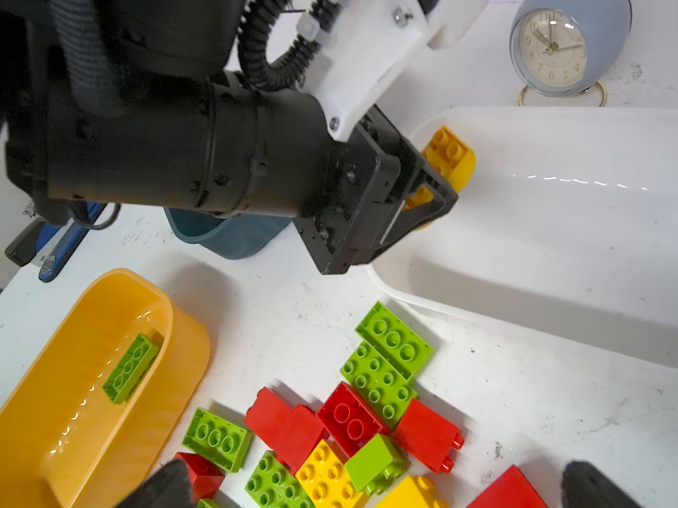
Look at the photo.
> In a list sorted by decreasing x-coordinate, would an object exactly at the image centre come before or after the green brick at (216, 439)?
Before
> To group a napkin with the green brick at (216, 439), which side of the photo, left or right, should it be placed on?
Left
